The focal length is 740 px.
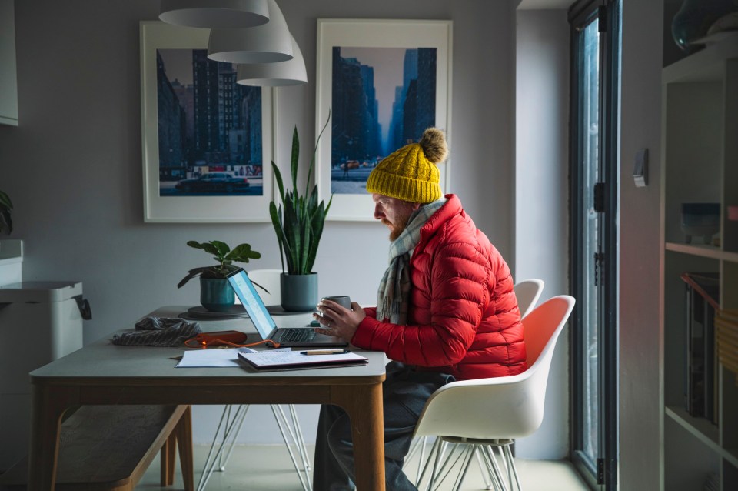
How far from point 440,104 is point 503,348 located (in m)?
1.73

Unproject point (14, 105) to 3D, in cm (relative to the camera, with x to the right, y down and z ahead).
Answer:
(-177, -70, 370)

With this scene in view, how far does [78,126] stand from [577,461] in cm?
296

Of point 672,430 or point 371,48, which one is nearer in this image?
point 672,430

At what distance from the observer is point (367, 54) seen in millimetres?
3717

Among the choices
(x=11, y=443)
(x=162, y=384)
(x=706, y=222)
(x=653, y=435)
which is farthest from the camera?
(x=11, y=443)

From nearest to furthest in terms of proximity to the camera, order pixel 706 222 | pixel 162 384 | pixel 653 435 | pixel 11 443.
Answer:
1. pixel 706 222
2. pixel 162 384
3. pixel 653 435
4. pixel 11 443

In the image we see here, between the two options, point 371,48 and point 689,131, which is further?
point 371,48

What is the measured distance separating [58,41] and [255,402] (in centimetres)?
272

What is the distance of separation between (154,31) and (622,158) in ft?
7.86

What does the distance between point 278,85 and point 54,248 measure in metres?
1.66

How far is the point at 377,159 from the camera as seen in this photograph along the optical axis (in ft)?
12.3

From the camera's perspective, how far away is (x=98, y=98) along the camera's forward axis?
12.4 feet

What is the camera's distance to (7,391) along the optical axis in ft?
11.4

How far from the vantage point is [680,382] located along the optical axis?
1.57 metres

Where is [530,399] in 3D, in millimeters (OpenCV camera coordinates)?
(488, 462, 2236)

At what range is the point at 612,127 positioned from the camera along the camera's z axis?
9.55ft

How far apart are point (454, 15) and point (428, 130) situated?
4.71 ft

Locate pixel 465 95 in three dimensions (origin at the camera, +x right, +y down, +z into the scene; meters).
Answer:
(0.49, -0.76, 3.76)

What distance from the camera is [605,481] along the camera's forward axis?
3039 mm

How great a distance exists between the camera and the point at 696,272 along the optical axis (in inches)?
60.5

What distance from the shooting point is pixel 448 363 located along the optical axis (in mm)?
2178
